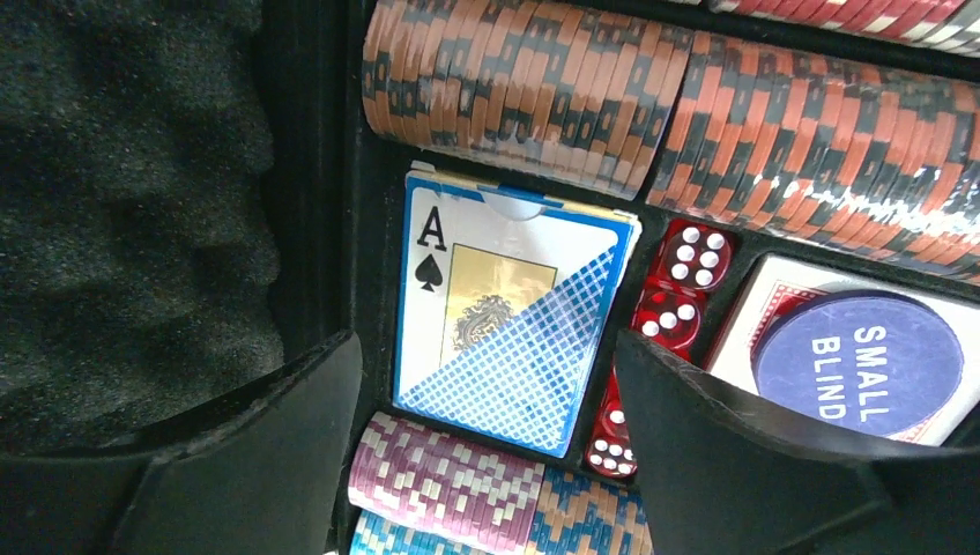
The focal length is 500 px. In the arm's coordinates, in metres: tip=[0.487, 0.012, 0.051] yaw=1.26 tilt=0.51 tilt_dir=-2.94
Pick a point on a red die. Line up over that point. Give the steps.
Red die: pixel (696, 251)
Spot straight below the gripper: (493, 327)
Gap right in the image ≈ 0.056 m
Gap up in the image ≈ 0.029 m
Image right, in the arm's axes = (cos(yaw), sin(yaw)) = (cos(1.26), sin(1.26)) = (0.306, 0.952)
Image up, in the arm's axes = (-sin(yaw), cos(yaw)) = (-0.952, 0.306)
Move = gap right × image right + gap up × image up = 0.056 × (0.306, 0.952) + 0.029 × (-0.952, 0.306) = (-0.010, 0.062) m
Goal = tip + move = (0.487, 0.012) + (-0.010, 0.062) = (0.477, 0.074) m
Distance to move = √((-0.010)² + 0.062²) = 0.063 m
Lined up before moving (within 0.02 m)? 0.063 ≥ 0.02, so no
